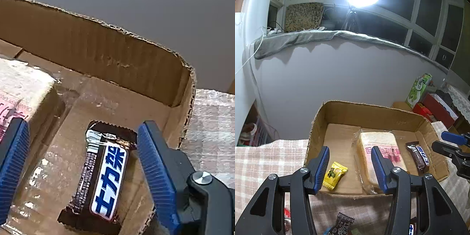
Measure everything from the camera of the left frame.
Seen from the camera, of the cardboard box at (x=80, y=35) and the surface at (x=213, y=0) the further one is the surface at (x=213, y=0).
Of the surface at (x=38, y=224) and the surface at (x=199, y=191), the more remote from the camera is the surface at (x=38, y=224).
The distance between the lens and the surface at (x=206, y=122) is twenty-three centimetres.
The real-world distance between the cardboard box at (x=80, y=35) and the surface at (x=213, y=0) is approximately fifty-two centimetres.
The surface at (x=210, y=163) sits twenty-two centimetres from the camera.
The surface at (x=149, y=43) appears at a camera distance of nineteen centimetres.
